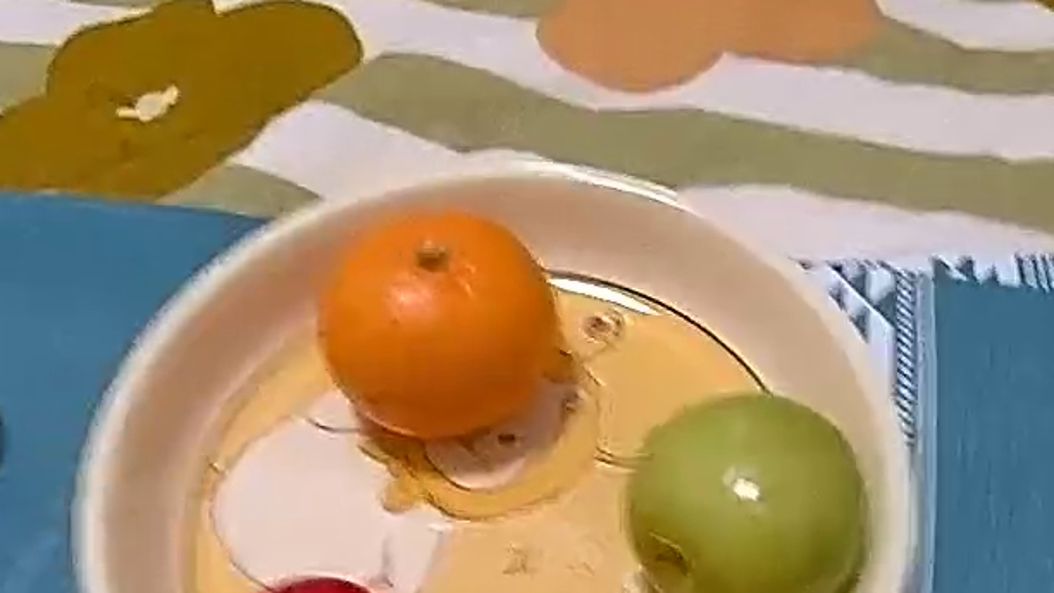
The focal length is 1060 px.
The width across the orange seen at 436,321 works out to six centimetres.
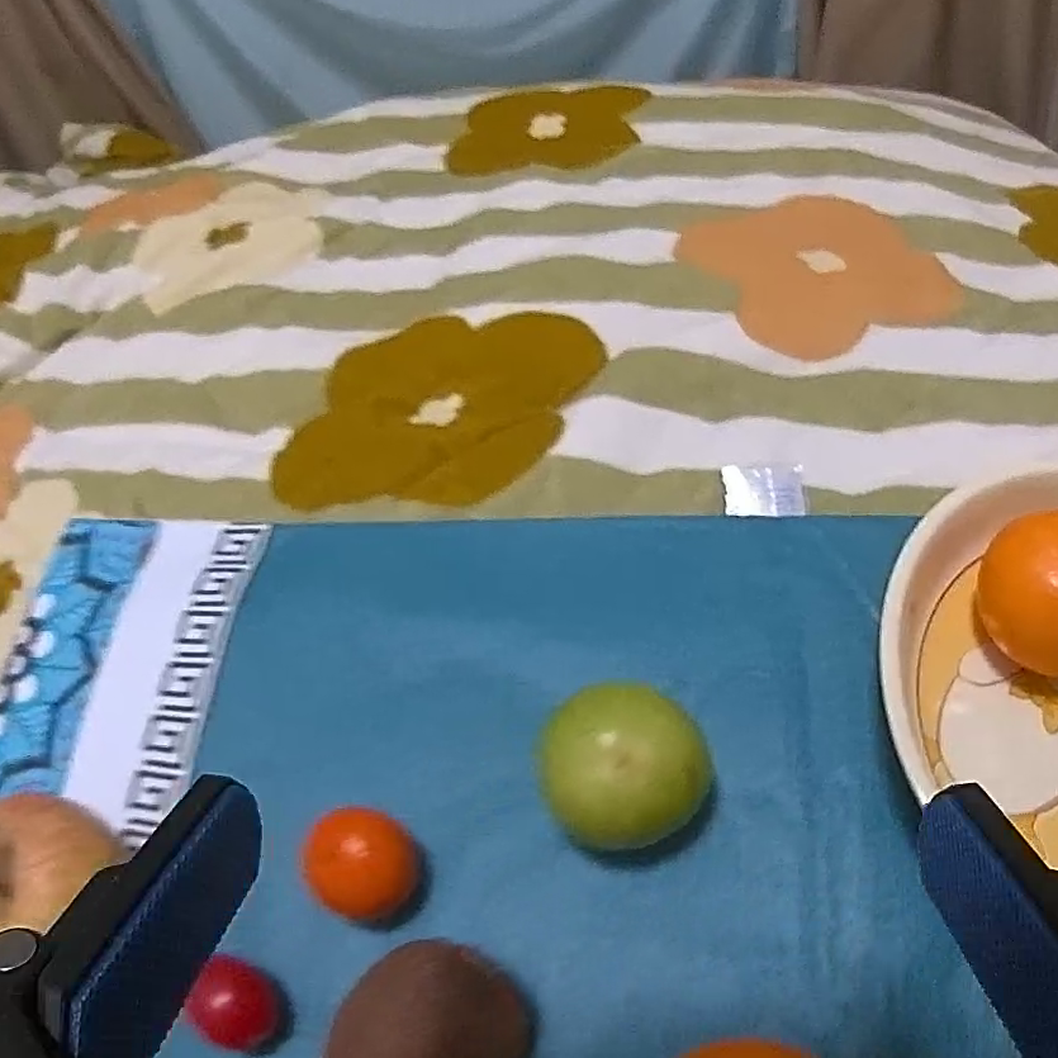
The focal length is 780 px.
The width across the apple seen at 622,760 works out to five centimetres.
